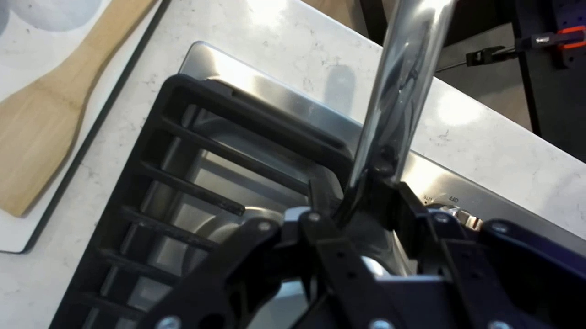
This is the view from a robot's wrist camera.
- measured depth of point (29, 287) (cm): 29
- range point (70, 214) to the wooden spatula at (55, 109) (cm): 9
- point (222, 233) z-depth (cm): 31
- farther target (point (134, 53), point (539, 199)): point (539, 199)
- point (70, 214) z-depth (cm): 29
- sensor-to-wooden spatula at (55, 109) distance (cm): 26
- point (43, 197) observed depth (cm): 27
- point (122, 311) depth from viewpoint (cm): 26
